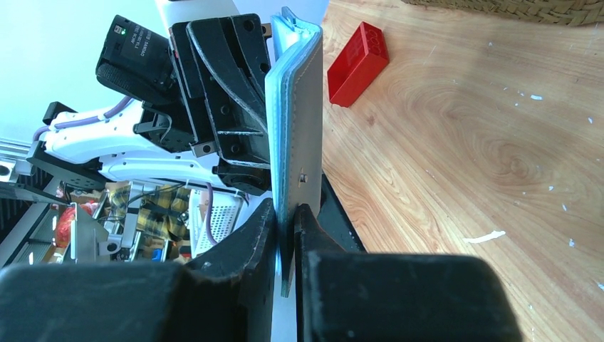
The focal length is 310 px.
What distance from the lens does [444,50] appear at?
0.304m

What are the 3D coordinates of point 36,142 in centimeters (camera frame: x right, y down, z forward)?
(-36.6, -3.8, 42.1)

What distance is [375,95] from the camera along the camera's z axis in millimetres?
399

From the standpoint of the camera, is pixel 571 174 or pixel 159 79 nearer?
pixel 571 174

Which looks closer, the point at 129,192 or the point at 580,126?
the point at 580,126

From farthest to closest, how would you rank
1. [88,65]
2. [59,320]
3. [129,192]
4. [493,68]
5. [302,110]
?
1. [129,192]
2. [88,65]
3. [493,68]
4. [302,110]
5. [59,320]

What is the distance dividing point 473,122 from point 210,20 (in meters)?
0.222

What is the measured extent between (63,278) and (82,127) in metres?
0.460

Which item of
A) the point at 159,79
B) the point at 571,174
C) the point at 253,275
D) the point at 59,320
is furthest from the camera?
the point at 159,79

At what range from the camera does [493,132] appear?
0.237 m

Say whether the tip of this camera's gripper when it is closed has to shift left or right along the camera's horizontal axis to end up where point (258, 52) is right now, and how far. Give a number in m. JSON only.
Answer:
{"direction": "left", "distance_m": 0.022}

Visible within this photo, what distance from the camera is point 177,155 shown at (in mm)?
476

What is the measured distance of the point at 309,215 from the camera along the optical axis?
120 mm

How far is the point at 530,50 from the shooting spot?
0.733 feet

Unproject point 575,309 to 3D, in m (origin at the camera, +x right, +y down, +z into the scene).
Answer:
(0.155, 0.079, 0.171)

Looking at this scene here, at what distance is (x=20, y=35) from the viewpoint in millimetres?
597

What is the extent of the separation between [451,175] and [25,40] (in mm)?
800

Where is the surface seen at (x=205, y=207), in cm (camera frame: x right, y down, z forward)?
(-31.6, 13.0, 103.2)

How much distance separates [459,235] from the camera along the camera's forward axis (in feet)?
0.809

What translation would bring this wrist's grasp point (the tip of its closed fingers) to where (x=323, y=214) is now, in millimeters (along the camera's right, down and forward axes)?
(43, 50, 315)

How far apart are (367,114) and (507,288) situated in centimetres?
26.1

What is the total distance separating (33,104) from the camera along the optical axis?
671 mm

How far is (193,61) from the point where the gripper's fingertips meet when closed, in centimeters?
13.2

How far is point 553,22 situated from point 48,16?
788 mm

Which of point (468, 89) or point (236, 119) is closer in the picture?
point (236, 119)

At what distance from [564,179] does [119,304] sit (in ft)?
0.791

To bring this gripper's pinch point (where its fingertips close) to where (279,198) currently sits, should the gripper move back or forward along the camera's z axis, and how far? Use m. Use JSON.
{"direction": "back", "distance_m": 0.033}
